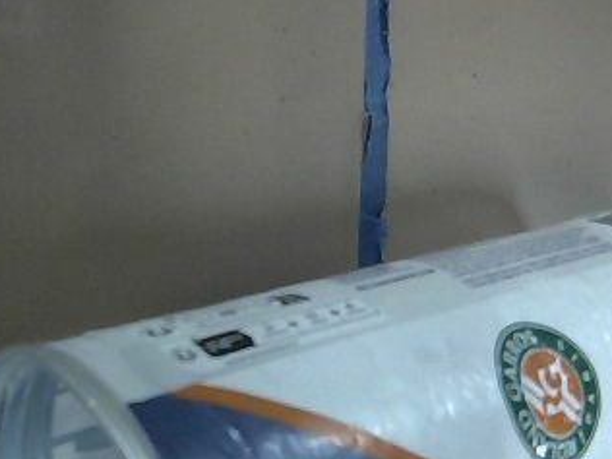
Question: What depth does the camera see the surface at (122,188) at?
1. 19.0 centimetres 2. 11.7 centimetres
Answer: 1

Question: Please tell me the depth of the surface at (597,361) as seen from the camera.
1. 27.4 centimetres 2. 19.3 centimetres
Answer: 2

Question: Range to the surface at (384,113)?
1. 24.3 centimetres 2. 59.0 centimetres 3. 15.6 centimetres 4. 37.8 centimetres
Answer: 1

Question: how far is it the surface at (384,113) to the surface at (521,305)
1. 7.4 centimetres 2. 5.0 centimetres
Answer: 1

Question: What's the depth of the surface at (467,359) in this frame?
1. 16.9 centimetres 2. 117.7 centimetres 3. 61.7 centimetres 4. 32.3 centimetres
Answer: 1

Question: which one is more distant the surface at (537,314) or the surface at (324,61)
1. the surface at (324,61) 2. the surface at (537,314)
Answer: 1

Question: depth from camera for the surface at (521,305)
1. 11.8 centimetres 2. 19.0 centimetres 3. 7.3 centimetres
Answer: 2

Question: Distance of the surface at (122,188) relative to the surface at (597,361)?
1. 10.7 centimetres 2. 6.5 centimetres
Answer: 1

